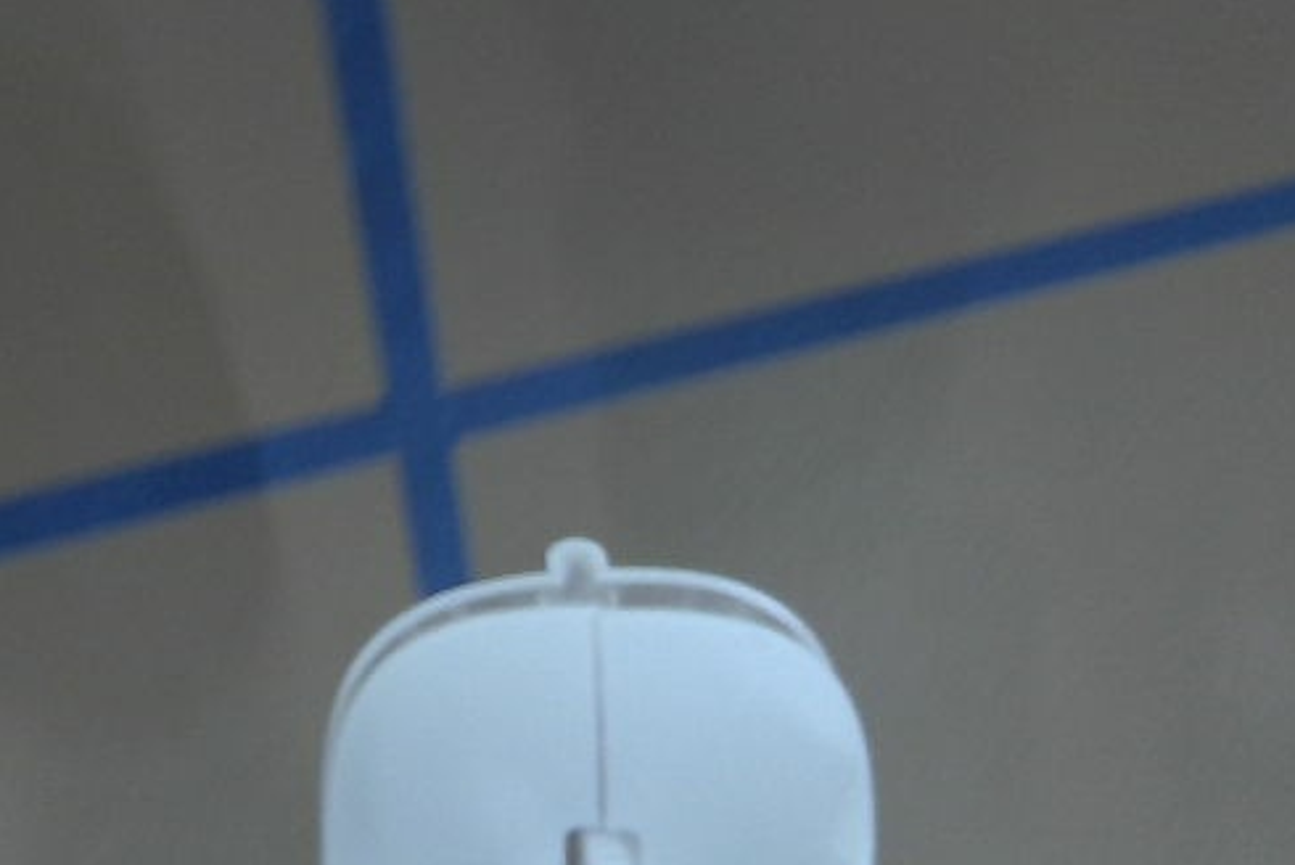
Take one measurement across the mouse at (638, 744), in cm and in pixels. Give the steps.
Actual span ~ 5.7 cm
Endpoints: (326, 744), (868, 744)
Span in the image = 868 - 326 = 542 px
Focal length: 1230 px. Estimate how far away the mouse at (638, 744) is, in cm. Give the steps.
Distance from the camera = focal length * actual span / span in the image = 1230 * 5.7 / 542 = 12.9 cm
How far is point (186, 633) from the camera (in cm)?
21.1
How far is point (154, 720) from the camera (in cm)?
21.4
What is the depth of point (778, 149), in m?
0.213
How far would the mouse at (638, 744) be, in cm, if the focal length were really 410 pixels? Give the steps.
Distance from the camera = focal length * actual span / span in the image = 410 * 5.7 / 542 = 4.3 cm
